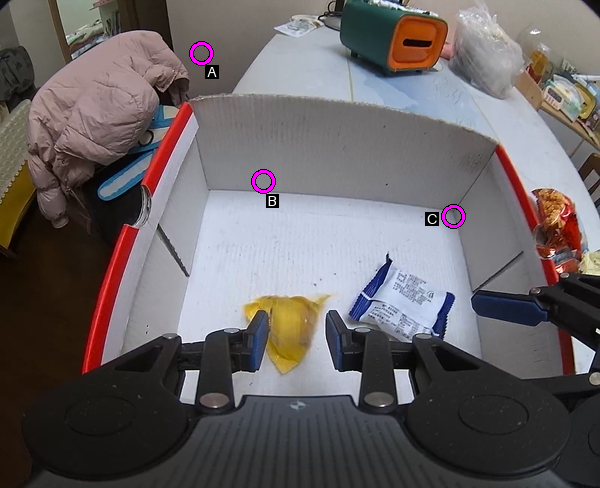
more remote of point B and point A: Point A.
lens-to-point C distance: 0.282 m.
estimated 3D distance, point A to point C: 1.088 m.
